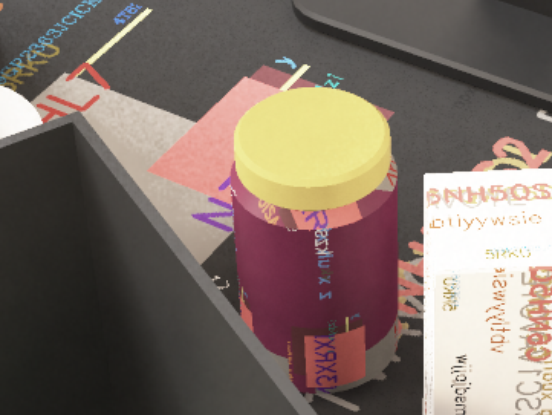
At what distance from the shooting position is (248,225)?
2.398 feet

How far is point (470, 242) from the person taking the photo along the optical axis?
1.807 feet

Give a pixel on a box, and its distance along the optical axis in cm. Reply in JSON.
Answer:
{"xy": [494, 389], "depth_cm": 57.3}

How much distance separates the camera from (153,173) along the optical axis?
886 millimetres

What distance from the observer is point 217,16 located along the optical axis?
97.3 centimetres

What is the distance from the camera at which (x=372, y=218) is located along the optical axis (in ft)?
2.37

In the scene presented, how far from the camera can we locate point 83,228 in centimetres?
67.1

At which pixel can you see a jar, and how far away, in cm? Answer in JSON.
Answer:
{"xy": [317, 236], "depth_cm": 71.8}
